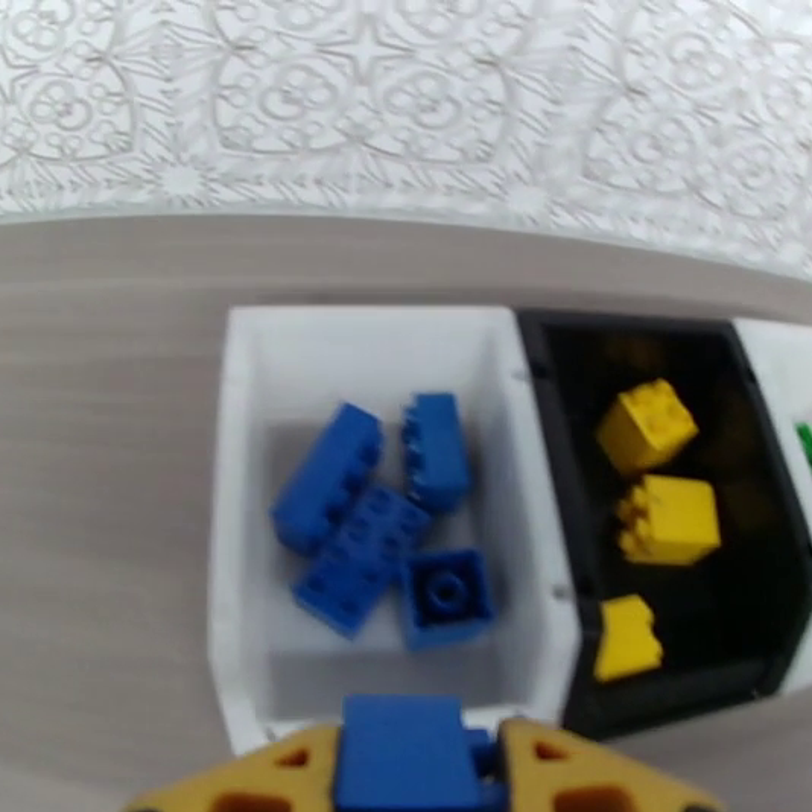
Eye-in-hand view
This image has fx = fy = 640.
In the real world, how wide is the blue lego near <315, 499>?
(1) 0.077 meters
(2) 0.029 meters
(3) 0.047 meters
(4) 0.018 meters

2

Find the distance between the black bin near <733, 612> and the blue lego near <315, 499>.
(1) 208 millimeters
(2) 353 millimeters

1

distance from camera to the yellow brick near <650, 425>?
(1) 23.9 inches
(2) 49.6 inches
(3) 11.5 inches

3

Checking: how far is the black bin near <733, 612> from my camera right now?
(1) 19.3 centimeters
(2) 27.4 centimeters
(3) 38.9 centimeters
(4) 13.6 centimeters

2

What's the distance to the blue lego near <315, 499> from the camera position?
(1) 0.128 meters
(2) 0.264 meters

2

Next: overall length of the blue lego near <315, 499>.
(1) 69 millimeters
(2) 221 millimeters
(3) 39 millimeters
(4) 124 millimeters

1

